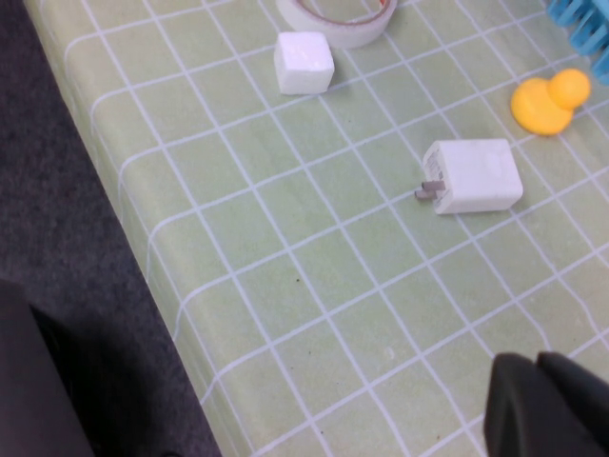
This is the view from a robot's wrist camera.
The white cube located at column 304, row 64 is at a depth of 14.9 inches.
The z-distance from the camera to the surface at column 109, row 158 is 14.4 inches.
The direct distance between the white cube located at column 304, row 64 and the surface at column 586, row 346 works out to 10.1 inches.
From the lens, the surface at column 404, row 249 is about 14.6 inches away.
